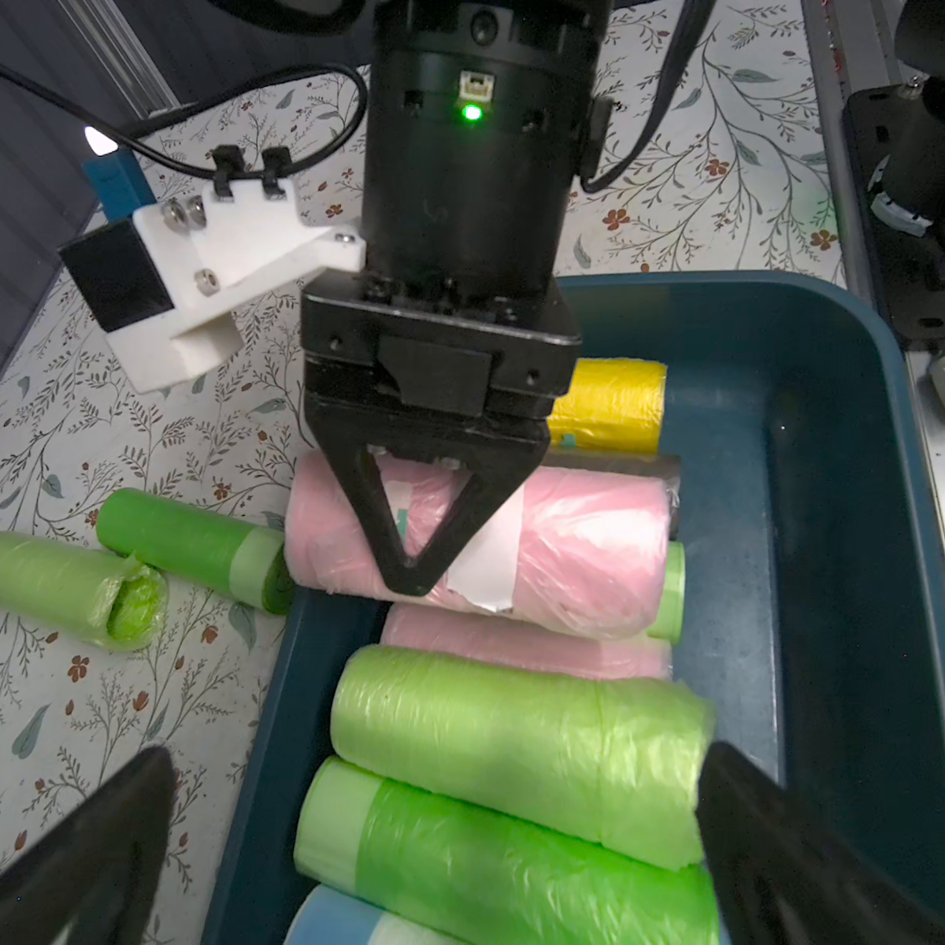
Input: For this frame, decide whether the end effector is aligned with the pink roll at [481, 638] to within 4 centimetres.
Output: no
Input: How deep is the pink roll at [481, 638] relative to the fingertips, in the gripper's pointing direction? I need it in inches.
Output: Still 4.7 inches.
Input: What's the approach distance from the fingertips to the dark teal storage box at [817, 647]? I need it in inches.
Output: Approx. 4.5 inches.
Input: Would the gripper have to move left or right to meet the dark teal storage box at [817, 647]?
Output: Right, no doubt.
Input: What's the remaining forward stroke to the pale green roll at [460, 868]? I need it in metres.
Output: About 0.042 metres along the axis.
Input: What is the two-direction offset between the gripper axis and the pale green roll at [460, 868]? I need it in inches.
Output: In the tool frame, pointing the fingers straight at the pale green roll at [460, 868] calls for a shift of 0.4 inches to the right and 4.3 inches down.
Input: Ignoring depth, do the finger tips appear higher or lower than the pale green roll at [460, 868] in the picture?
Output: In the picture, the finger tips appear higher than the pale green roll at [460, 868].
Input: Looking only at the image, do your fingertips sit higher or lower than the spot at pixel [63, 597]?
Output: In the image, the fingertips appear lower than the spot at pixel [63, 597].
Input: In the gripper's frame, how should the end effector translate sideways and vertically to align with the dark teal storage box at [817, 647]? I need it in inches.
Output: Shift 6.8 inches to the right and 3.3 inches down.
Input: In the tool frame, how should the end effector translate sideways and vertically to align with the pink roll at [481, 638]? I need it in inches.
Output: Aligning the claw with the pink roll at [481, 638] in the tool frame takes 0.9 inches to the right and 3.3 inches down.
